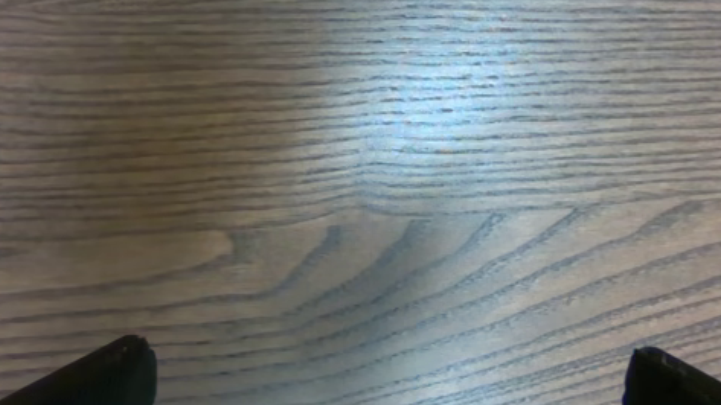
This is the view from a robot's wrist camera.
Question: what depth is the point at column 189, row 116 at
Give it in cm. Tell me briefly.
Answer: 17.5 cm, roughly.

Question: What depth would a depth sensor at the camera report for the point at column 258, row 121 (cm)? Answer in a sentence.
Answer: The point at column 258, row 121 sits about 17.7 cm away.

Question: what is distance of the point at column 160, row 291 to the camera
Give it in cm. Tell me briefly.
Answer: Estimated at 18.5 cm.

